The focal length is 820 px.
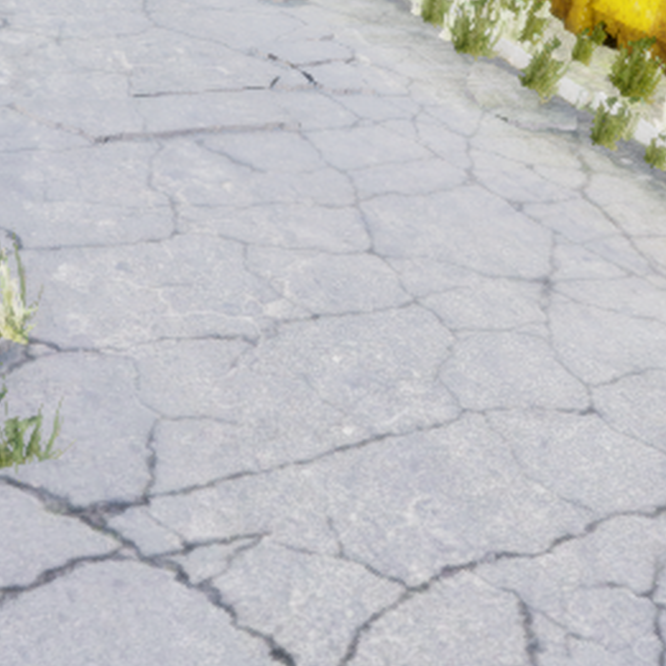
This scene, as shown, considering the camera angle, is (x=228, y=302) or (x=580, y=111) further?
(x=580, y=111)

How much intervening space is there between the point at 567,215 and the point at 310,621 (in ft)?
11.2

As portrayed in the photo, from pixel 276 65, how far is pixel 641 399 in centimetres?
424

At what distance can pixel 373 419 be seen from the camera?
124 inches

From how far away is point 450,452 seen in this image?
3.05m

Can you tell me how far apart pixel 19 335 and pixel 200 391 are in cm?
68

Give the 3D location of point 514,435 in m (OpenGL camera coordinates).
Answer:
(0.72, -0.41, -3.19)

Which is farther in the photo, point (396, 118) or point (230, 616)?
point (396, 118)

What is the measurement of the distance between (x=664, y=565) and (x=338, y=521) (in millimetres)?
1135

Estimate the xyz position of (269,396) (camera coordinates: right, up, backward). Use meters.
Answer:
(-0.24, -0.25, -3.18)

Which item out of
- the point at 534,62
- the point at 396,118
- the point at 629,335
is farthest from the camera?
the point at 534,62

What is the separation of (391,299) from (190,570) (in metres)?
1.83

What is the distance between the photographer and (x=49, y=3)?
6.95 m

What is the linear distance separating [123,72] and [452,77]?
2.72 m

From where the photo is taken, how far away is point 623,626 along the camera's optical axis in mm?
2490

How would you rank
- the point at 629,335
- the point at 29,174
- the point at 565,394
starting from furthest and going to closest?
the point at 29,174 → the point at 629,335 → the point at 565,394

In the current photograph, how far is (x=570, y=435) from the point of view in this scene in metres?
3.24

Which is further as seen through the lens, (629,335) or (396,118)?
(396,118)

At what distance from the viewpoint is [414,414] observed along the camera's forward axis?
321 centimetres

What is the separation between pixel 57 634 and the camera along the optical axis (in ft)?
7.31

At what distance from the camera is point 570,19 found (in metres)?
8.94

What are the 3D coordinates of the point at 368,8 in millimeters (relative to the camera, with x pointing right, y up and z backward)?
(380, 3265, -8439)

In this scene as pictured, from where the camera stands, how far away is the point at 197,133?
519 centimetres
